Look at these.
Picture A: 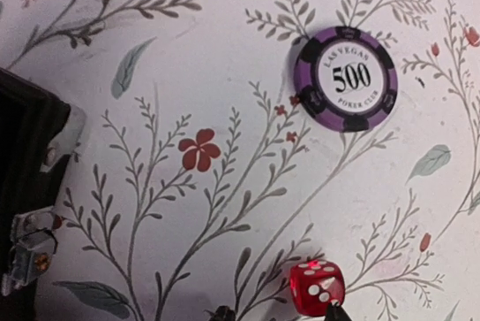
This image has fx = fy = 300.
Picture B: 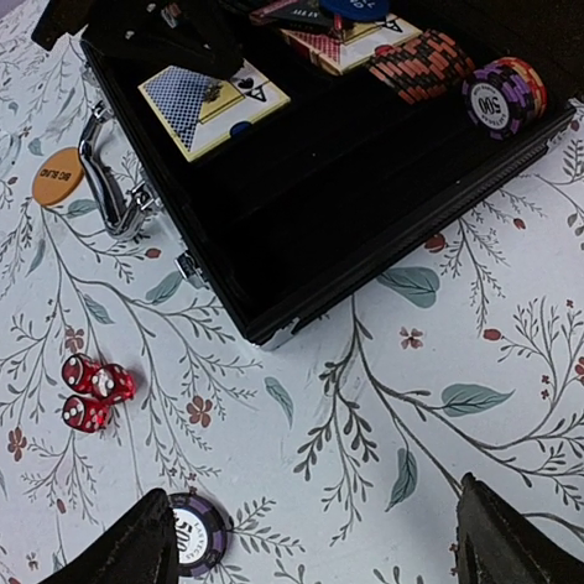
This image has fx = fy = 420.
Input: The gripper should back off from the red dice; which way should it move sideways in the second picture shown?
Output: right
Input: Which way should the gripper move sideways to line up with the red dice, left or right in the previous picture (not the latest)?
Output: right
